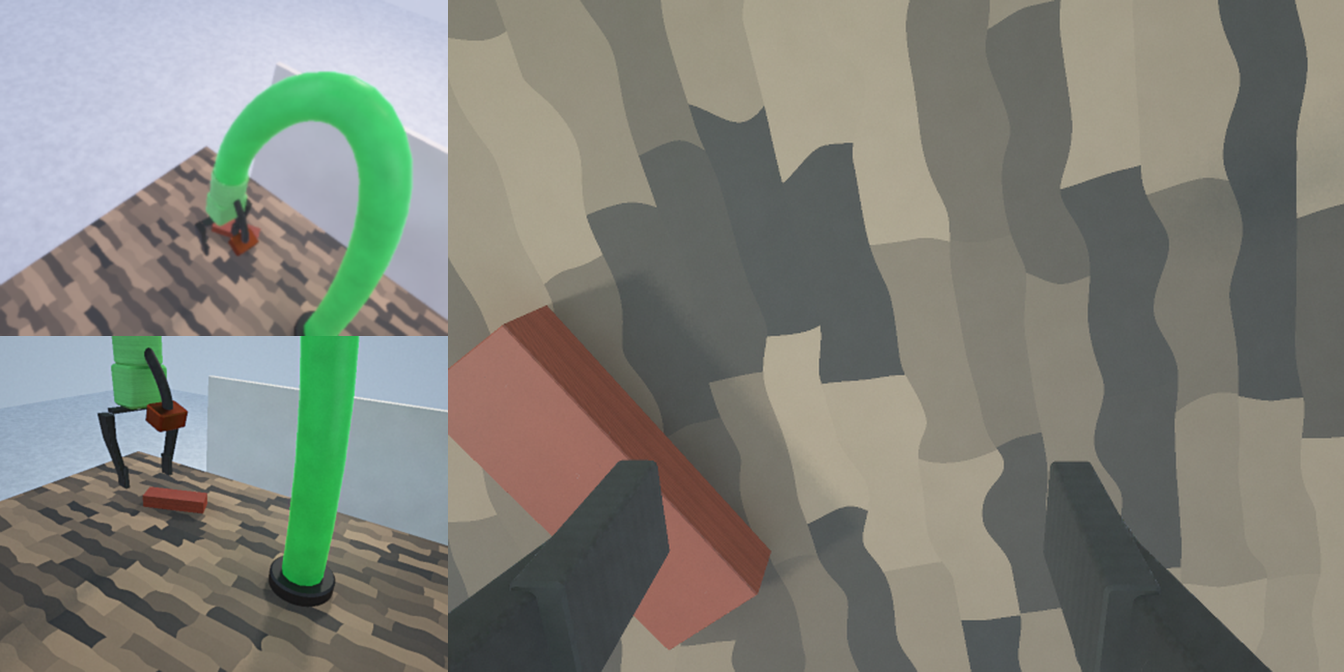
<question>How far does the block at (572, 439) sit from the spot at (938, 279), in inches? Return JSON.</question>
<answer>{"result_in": 4.9}</answer>
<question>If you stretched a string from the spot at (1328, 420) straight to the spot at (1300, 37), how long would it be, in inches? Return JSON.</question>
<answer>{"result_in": 5.0}</answer>
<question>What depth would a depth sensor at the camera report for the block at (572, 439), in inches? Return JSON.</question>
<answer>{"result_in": 7.5}</answer>
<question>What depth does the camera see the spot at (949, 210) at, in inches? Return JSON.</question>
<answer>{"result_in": 7.6}</answer>
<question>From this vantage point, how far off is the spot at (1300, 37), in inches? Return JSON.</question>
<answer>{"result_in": 7.1}</answer>
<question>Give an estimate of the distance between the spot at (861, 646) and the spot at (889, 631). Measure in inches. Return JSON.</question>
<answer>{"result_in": 0.5}</answer>
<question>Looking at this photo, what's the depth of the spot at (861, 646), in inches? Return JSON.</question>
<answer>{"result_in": 9.6}</answer>
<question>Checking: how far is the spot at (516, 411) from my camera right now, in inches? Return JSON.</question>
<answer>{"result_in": 7.4}</answer>
